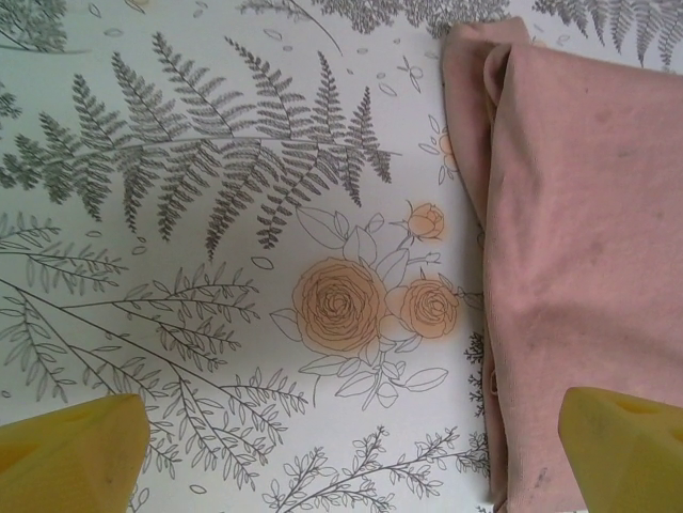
the pink cloth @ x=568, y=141 range from camera ... 7.5 inches
the pink cloth alignment move from the gripper's centerline ... right by 4.0 inches, then up by 1.4 inches
